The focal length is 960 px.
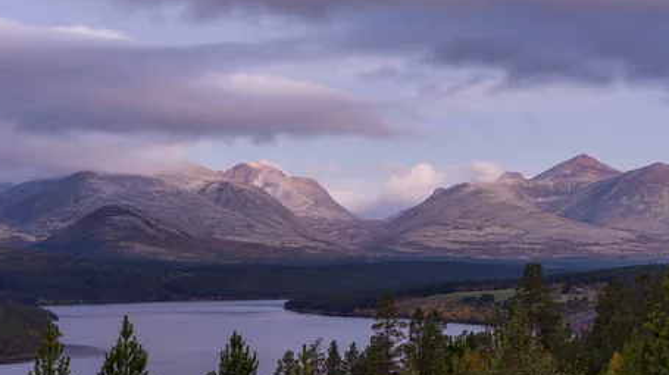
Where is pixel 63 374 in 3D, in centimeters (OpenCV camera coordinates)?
(-1829, 1262, 6430)

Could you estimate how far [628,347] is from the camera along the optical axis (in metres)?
58.1

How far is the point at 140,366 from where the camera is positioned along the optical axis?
53282 millimetres

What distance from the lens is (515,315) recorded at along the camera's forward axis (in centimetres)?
6898

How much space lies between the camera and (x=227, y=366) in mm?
64565

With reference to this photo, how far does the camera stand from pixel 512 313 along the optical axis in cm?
7423

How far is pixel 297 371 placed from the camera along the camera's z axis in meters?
66.2

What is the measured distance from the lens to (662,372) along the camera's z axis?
36.4 metres

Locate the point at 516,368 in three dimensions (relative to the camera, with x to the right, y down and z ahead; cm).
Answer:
(1159, 1151, 6086)

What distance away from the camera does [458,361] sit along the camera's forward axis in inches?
2449

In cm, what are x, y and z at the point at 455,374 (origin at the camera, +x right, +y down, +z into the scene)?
(771, 1195, 6118)

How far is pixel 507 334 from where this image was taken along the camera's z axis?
6402 centimetres
